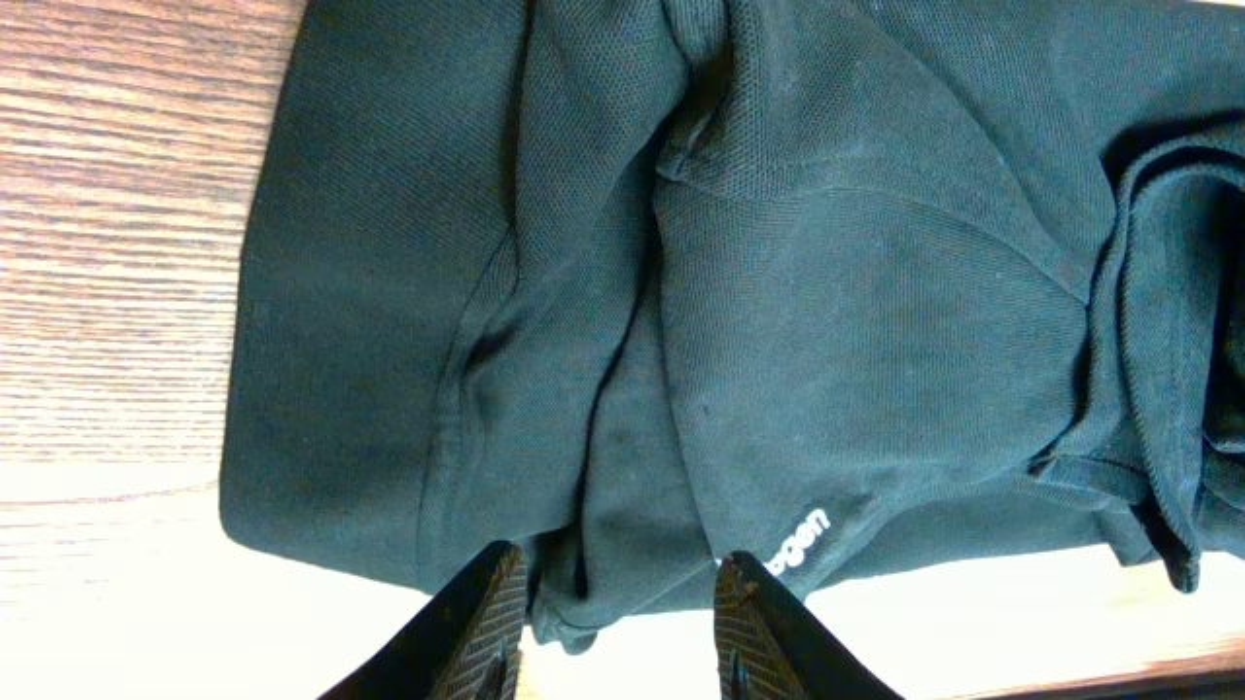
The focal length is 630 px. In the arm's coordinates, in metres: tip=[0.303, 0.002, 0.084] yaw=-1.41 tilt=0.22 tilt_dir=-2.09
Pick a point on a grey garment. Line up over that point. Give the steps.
Grey garment: at (732, 275)
Going straight down, the gripper lands at: (569, 311)
Error right in the picture ~ 0.031 m
Error up in the picture ~ 0.022 m
Picture right, in the arm's axes = (cos(yaw), sin(yaw)) = (cos(-1.41), sin(-1.41)) = (0.160, -0.987)
Picture up, in the arm's axes = (-sin(yaw), cos(yaw)) = (0.987, 0.160)
Move = error right * picture right + error up * picture up = 0.031 * (0.160, -0.987) + 0.022 * (0.987, 0.160) = (0.027, -0.027) m
New position = tip + move = (0.303, 0.002) + (0.027, -0.027) = (0.330, -0.025) m
Distance to move = sqrt(0.027**2 + (-0.027)**2) = 0.038 m
Lined up before the move (within 0.02 m)? 0.038 >= 0.02, so no
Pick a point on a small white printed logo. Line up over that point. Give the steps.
Small white printed logo: at (788, 557)
Going straight down, the gripper lands at: (569, 311)
Error right in the picture ~ 0.065 m
Error up in the picture ~ -0.090 m
Picture right, in the arm's axes = (cos(yaw), sin(yaw)) = (cos(-1.41), sin(-1.41)) = (0.160, -0.987)
Picture up, in the arm's axes = (-sin(yaw), cos(yaw)) = (0.987, 0.160)
Move = error right * picture right + error up * picture up = 0.065 * (0.160, -0.987) + (-0.090) * (0.987, 0.160) = (-0.078, -0.079) m
New position = tip + move = (0.303, 0.002) + (-0.078, -0.079) = (0.225, -0.077) m
Distance to move = sqrt((-0.078)**2 + (-0.079)**2) = 0.111 m
Lined up before the move (within 0.02 m)? 0.111 >= 0.02, so no
